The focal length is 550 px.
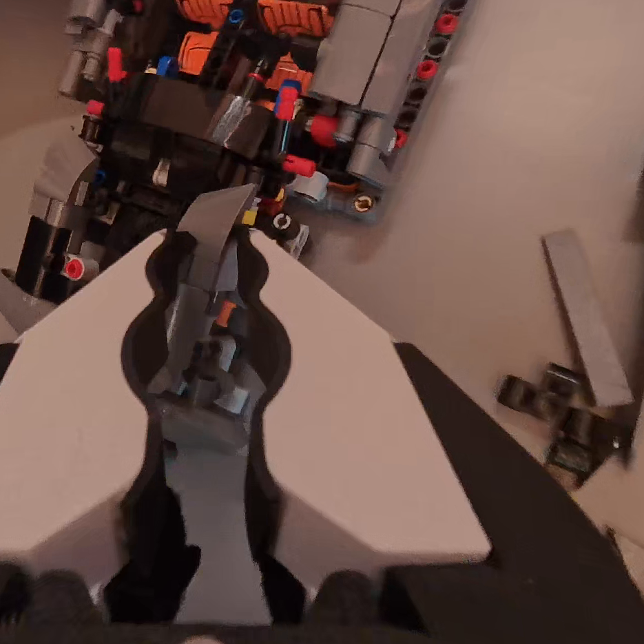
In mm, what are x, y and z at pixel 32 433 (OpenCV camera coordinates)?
(-41, 15, 71)

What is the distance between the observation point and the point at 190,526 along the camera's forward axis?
0.607ft

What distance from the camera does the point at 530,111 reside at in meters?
0.182

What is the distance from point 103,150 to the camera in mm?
166

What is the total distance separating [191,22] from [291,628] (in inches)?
6.93

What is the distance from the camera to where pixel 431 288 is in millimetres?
180

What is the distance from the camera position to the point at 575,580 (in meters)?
0.070

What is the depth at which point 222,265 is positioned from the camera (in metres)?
0.147

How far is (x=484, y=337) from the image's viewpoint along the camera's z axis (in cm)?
17.5

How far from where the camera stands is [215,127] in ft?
0.484

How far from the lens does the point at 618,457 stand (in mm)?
164

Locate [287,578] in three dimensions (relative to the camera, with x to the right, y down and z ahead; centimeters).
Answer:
(-1.4, 7.7, 17.5)

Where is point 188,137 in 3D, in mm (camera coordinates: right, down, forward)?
(-40, -54, 153)
